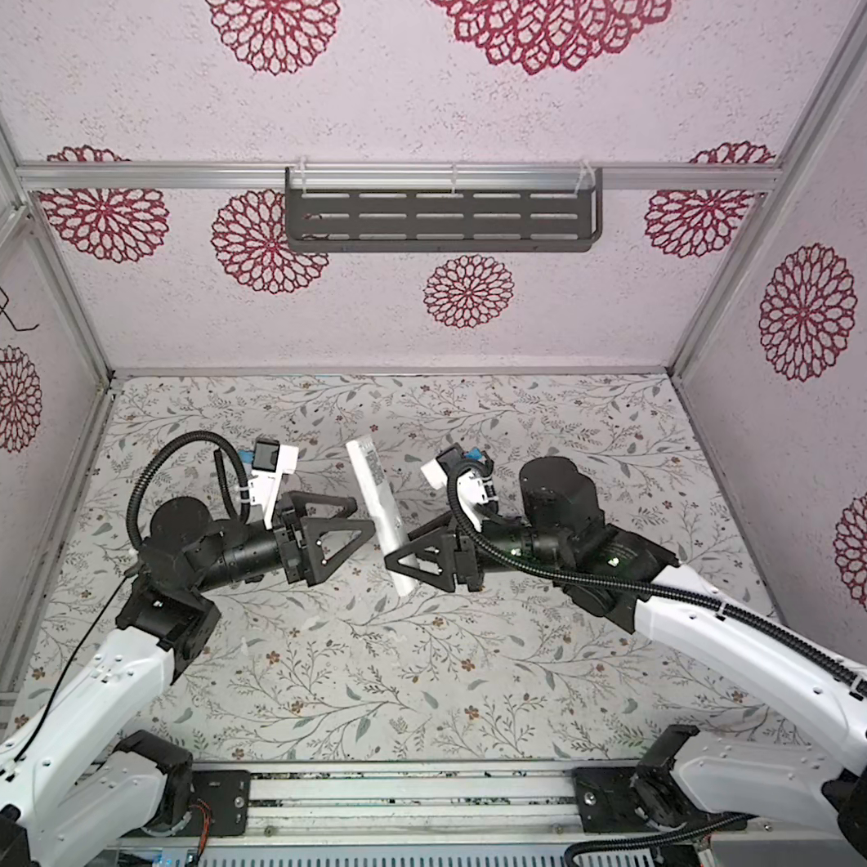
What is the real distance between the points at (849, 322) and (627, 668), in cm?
57.8
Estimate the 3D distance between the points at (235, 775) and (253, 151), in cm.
88.0
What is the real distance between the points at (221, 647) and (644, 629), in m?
0.585
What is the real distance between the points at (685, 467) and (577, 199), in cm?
51.1
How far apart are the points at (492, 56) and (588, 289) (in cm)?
46.6
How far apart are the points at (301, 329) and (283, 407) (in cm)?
15.8
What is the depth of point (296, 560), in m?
0.621
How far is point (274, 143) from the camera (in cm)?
92.2
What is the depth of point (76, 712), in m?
0.486
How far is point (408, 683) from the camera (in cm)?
85.2
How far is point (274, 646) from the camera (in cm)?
88.3
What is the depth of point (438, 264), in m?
1.103
